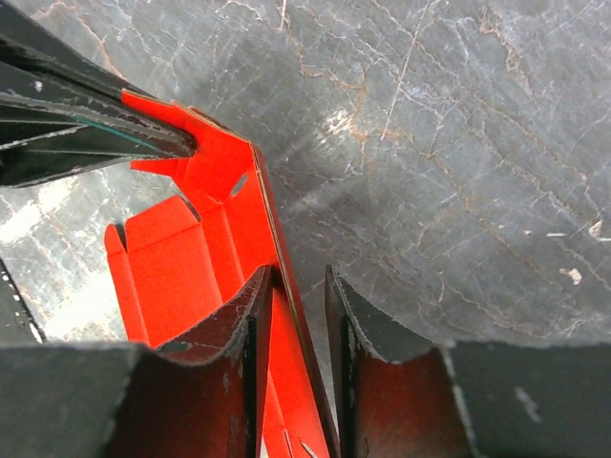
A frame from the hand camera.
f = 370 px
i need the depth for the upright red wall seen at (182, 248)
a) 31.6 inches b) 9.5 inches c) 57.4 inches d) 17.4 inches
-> b
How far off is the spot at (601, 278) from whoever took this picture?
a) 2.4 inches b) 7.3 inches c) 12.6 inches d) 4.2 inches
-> b
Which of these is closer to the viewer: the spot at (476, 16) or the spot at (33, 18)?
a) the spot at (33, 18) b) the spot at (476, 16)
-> b
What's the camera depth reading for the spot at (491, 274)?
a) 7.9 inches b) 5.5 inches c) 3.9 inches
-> a
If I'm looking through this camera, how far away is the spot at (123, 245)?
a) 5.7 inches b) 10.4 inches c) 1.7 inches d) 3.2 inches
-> b
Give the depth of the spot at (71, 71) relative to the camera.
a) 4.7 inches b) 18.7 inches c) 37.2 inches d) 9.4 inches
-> a
